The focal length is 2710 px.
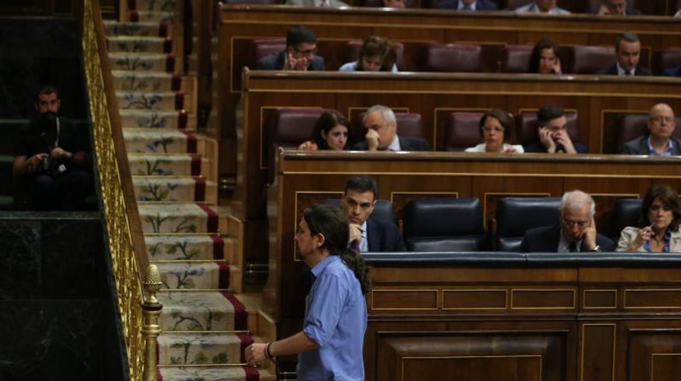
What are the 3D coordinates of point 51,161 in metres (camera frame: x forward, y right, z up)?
(8.71, -0.93, 0.09)

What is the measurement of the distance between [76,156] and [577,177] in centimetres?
182

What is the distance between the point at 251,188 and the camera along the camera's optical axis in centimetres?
849

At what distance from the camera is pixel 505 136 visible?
841 cm

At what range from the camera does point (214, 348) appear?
25.1 ft

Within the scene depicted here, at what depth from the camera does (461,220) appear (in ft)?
24.5

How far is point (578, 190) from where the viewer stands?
23.9ft

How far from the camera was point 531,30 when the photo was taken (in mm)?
10664

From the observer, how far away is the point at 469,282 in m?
6.54

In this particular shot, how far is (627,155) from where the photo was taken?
7.92m

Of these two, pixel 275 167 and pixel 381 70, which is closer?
pixel 275 167

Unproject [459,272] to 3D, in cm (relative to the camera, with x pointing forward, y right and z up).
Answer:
(653, 29, -20)

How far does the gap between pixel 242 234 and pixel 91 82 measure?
120 centimetres

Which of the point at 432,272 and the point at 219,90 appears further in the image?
the point at 219,90

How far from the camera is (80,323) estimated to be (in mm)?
7988

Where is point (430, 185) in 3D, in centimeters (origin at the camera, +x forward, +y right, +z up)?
(768, 26, 1)

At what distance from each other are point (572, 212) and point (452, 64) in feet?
9.85

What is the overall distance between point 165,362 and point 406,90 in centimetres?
176

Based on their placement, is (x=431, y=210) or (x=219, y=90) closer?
(x=431, y=210)

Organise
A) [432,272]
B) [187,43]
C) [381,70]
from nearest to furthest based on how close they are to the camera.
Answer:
[432,272]
[381,70]
[187,43]

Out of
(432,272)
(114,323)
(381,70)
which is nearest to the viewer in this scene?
(432,272)

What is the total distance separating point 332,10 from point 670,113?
1819 mm

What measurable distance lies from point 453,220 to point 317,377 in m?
1.92
